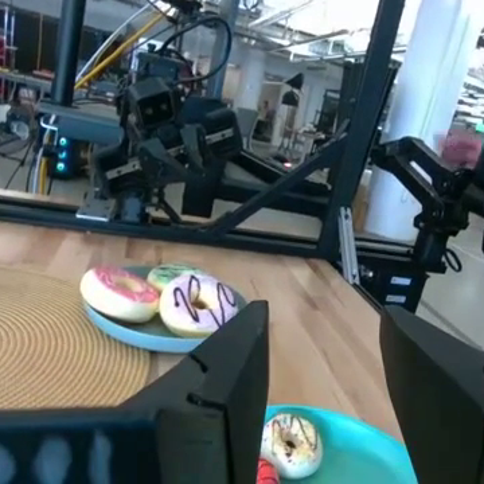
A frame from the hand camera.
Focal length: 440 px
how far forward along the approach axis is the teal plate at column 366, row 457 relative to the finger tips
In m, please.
Depth-wise, along the approach, the teal plate at column 366, row 457 lies in front of the fingers by 0.117 metres.
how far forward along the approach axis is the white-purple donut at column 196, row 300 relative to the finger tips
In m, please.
Depth-wise, along the approach, the white-purple donut at column 196, row 300 lies in front of the fingers by 0.260 metres.
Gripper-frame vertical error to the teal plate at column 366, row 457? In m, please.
Looking through the wrist camera, the vertical separation between the gripper's forward line and the teal plate at column 366, row 457 is 0.166 metres down.
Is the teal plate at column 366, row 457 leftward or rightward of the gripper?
In the photo, the teal plate at column 366, row 457 is found to the right of the gripper.
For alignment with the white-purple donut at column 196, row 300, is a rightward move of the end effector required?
nope
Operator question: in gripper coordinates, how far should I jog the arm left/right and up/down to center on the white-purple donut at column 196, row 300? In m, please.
The in-plane displacement from the gripper axis to the white-purple donut at column 196, row 300 amounts to 0.097 metres left and 0.127 metres down.
